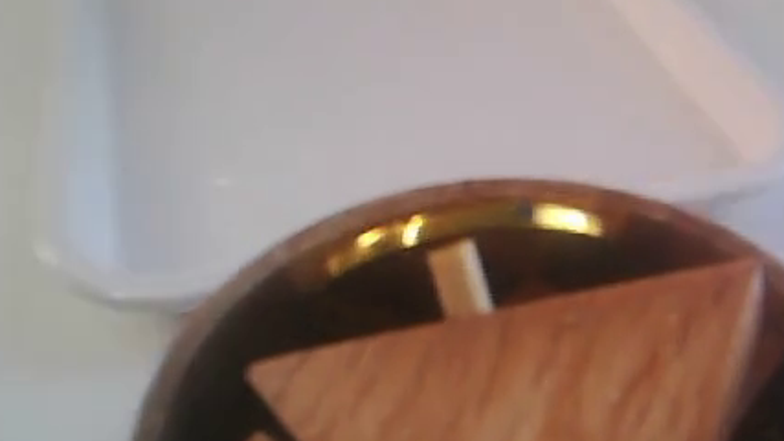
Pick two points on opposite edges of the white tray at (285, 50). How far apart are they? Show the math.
Real size: about 18.8 cm
Edges: (50, 94), (775, 94)
Size in pixels = 775 - 50 = 725 px
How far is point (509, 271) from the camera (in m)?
0.105
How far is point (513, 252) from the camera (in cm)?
10.4
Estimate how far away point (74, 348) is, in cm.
19.2
